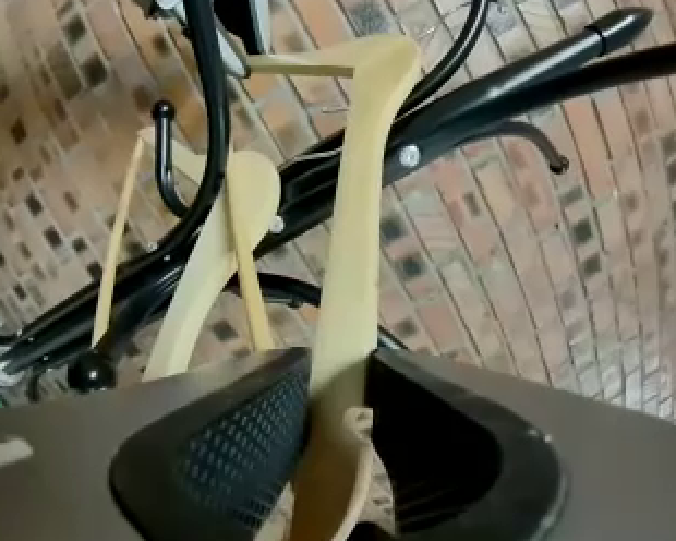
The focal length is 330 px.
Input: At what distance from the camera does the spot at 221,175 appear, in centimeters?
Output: Roughly 18.6 centimeters.
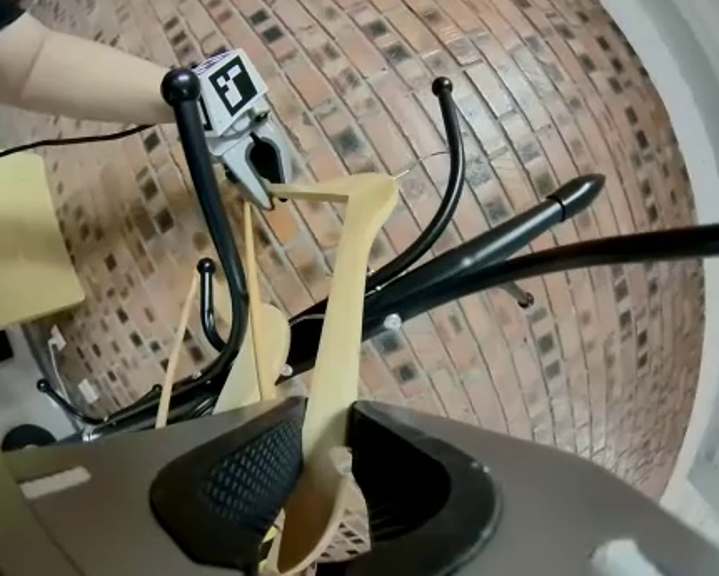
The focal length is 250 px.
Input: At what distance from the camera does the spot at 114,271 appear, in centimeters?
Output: Roughly 49.6 centimeters.
